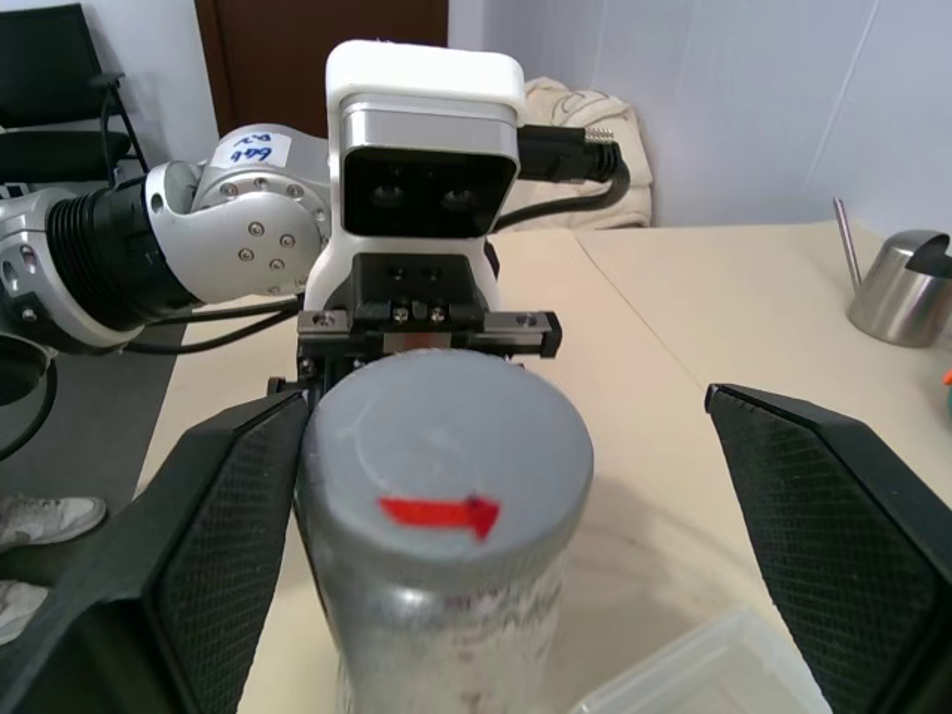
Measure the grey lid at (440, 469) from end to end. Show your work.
True size: about 4.6 cm
Edge pixels: (302, 469), (592, 469)
Apparent size = 592 - 302 = 290 px
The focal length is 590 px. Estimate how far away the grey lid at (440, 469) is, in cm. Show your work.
Depth = focal length * true size / apparent size = 590 * 4.6 / 290 = 9.4 cm
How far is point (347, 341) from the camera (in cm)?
15.4
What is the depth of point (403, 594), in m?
0.09
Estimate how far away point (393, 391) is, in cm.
10.5
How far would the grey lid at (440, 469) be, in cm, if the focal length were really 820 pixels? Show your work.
Depth = focal length * true size / apparent size = 820 * 4.6 / 290 = 13.0 cm
